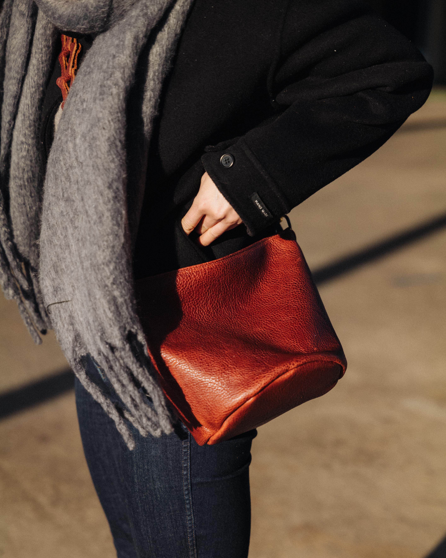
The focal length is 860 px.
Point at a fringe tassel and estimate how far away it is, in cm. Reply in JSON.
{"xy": [105, 405], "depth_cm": 108.0}
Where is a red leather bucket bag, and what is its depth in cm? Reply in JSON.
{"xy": [239, 337], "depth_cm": 104.9}
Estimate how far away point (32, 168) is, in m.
1.18
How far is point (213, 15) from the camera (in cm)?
102.4
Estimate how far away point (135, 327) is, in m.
1.01
